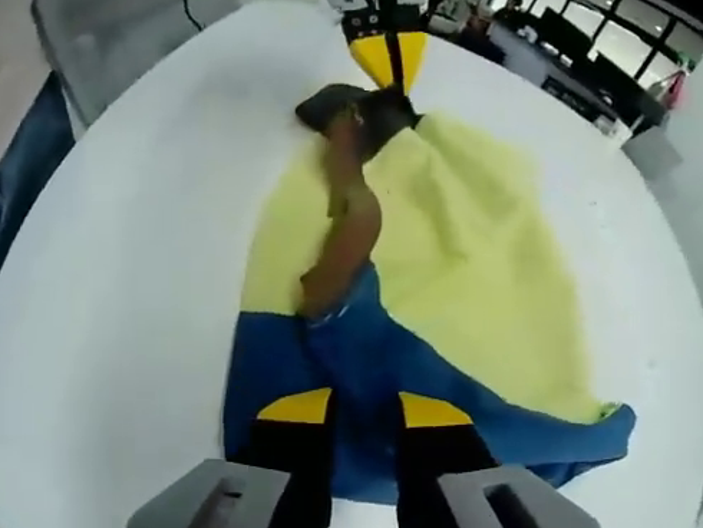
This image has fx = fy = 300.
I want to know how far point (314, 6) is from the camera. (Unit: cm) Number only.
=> 46.9
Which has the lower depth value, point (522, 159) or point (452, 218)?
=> point (452, 218)
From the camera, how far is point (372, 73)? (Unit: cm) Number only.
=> 17.2
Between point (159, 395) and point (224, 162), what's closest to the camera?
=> point (159, 395)
